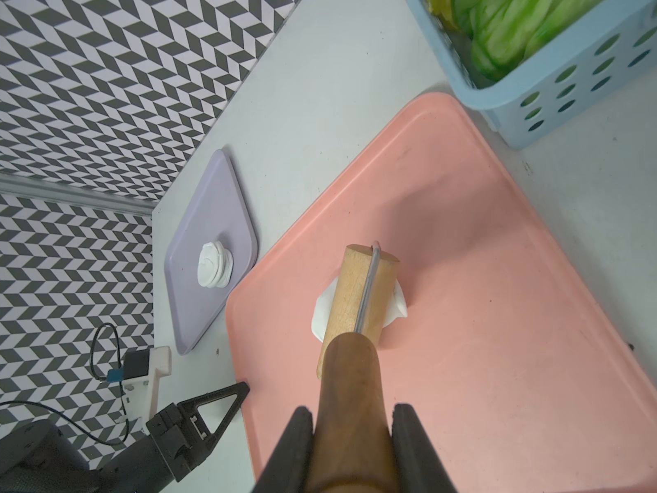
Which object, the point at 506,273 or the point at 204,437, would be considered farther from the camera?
the point at 204,437

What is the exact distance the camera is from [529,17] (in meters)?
0.141

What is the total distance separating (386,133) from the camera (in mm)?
250

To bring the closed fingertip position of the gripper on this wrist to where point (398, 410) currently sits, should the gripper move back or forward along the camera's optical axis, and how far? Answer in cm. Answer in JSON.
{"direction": "back", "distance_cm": 1.9}

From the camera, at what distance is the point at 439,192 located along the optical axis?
0.216 m

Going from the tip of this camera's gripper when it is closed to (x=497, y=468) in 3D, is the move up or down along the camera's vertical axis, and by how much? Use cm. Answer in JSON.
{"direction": "down", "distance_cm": 8.0}

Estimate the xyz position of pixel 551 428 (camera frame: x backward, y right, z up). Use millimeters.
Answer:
(-156, 131, -100)

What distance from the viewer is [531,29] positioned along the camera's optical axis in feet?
0.463

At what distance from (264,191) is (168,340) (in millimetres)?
424

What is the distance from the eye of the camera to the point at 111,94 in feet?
1.570

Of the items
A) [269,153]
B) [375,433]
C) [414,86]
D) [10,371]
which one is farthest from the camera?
[10,371]

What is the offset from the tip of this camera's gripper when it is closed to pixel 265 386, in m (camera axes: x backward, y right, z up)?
(-0.249, -0.081, -0.112)

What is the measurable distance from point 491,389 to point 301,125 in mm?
322

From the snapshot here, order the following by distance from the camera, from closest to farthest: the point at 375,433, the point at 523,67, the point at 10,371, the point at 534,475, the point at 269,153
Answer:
1. the point at 375,433
2. the point at 523,67
3. the point at 534,475
4. the point at 269,153
5. the point at 10,371

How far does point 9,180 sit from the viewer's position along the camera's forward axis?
0.592 m

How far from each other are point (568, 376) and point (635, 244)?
0.076 m

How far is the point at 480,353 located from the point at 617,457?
7.5 centimetres

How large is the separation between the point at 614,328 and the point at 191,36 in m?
0.558

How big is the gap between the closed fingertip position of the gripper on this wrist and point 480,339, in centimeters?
13.9

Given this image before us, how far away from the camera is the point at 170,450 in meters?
0.285

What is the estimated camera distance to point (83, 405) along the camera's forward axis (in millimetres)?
591

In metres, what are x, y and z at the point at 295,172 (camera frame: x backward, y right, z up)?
(-0.351, -0.041, 0.087)

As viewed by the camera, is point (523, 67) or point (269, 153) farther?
point (269, 153)

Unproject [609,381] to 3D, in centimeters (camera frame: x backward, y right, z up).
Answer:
(-14.3, 15.1, -6.8)

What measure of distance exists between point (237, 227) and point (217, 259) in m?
0.056

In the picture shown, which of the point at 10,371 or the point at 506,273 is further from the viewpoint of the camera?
the point at 10,371

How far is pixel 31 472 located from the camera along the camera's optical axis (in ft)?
0.753
